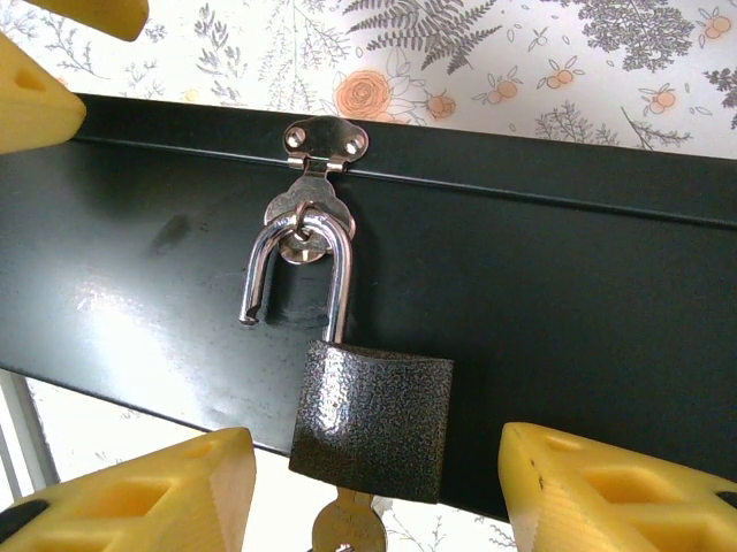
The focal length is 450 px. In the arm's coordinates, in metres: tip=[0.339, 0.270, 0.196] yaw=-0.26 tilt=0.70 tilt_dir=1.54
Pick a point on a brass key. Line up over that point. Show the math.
Brass key: at (346, 527)
Going straight down, the gripper lands at: (377, 446)
Error right in the image ≈ -0.006 m
Error up in the image ≈ -0.014 m
Image right, in the arm's axes = (cos(yaw), sin(yaw)) = (cos(-0.26), sin(-0.26)) = (0.966, -0.257)
Image up, in the arm's axes = (-sin(yaw), cos(yaw)) = (0.257, 0.966)
Move = error right × image right + error up × image up = -0.006 × (0.966, -0.257) + (-0.014) × (0.257, 0.966) = (-0.009, -0.012) m
Goal = tip + move = (0.339, 0.270) + (-0.009, -0.012) = (0.330, 0.258) m
Distance to move = √((-0.009)² + (-0.012)²) = 0.015 m
Lined up before moving (within 0.02 m)? 0.015 < 0.02, so yes
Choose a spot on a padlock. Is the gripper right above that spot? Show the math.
Padlock: at (374, 420)
Going straight down, the gripper lands at: (377, 446)
Error right in the image ≈ 0.001 m
Error up in the image ≈ 0.007 m
Image right, in the arm's axes = (cos(yaw), sin(yaw)) = (cos(-0.26), sin(-0.26)) = (0.966, -0.257)
Image up, in the arm's axes = (-sin(yaw), cos(yaw)) = (0.257, 0.966)
Move = error right × image right + error up × image up = 0.001 × (0.966, -0.257) + 0.007 × (0.257, 0.966) = (0.003, 0.007) m
Goal = tip + move = (0.339, 0.270) + (0.003, 0.007) = (0.342, 0.277) m
Distance to move = √(0.003² + 0.007²) = 0.008 m
Lined up (within 0.02 m)? 0.008 < 0.02, so yes
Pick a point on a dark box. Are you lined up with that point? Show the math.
Dark box: at (553, 299)
Going straight down, the gripper lands at: (377, 446)
Error right in the image ≈ 0.039 m
Error up in the image ≈ 0.031 m
Image right, in the arm's axes = (cos(yaw), sin(yaw)) = (cos(-0.26), sin(-0.26)) = (0.966, -0.257)
Image up, in the arm's axes = (-sin(yaw), cos(yaw)) = (0.257, 0.966)
Move = error right × image right + error up × image up = 0.039 × (0.966, -0.257) + 0.031 × (0.257, 0.966) = (0.046, 0.020) m
Goal = tip + move = (0.339, 0.270) + (0.046, 0.020) = (0.385, 0.290) m
Distance to move = √(0.046² + 0.020²) = 0.050 m
Lined up (within 0.02 m)? 0.050 ≥ 0.02, so no
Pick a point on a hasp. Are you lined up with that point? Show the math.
Hasp: at (326, 140)
Going straight down, the gripper lands at: (377, 446)
Error right in the image ≈ -0.011 m
Error up in the image ≈ 0.073 m
Image right, in the arm's axes = (cos(yaw), sin(yaw)) = (cos(-0.26), sin(-0.26)) = (0.966, -0.257)
Image up, in the arm's axes = (-sin(yaw), cos(yaw)) = (0.257, 0.966)
Move = error right × image right + error up × image up = -0.011 × (0.966, -0.257) + 0.073 × (0.257, 0.966) = (0.008, 0.073) m
Goal = tip + move = (0.339, 0.270) + (0.008, 0.073) = (0.347, 0.343) m
Distance to move = √(0.008² + 0.073²) = 0.073 m
Lined up (within 0.02 m)? 0.073 ≥ 0.02, so no
